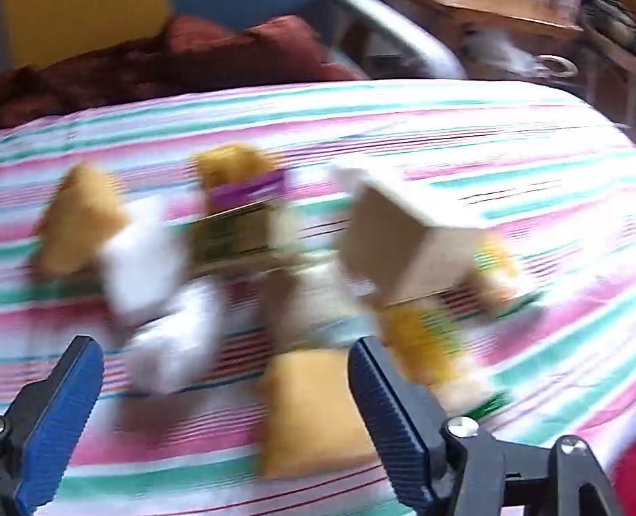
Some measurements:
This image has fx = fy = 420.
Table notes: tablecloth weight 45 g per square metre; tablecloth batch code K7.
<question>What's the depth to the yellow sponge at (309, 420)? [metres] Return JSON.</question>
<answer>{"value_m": 0.179}</answer>
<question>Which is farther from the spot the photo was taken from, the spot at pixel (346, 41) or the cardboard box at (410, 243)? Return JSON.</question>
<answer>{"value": "spot at pixel (346, 41)"}</answer>
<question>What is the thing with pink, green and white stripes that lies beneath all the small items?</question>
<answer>It is a striped tablecloth.</answer>
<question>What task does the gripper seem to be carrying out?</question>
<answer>It seems to be picking up or sorting small items scattered on a table.</answer>
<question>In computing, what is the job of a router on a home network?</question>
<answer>A router passes data between the devices on the home network and the internet.</answer>
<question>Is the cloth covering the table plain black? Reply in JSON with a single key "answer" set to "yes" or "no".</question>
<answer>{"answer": "no"}</answer>
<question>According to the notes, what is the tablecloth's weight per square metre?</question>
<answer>45 g per square metre</answer>
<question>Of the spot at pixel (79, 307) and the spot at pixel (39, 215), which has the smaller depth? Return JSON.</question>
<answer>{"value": "spot at pixel (79, 307)"}</answer>
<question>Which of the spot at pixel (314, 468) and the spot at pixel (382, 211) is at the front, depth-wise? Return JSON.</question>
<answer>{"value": "spot at pixel (314, 468)"}</answer>
